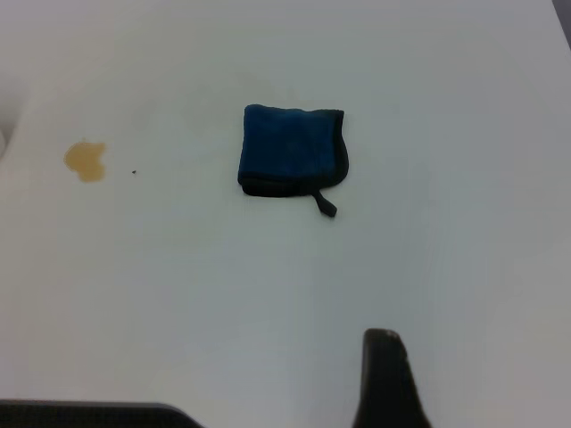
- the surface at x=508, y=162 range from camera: 59.2 centimeters
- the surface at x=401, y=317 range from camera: 49.7 centimeters
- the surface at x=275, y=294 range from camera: 51.1 centimeters
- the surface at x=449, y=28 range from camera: 71.0 centimeters
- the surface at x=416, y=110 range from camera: 63.4 centimeters
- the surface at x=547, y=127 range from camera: 61.7 centimeters
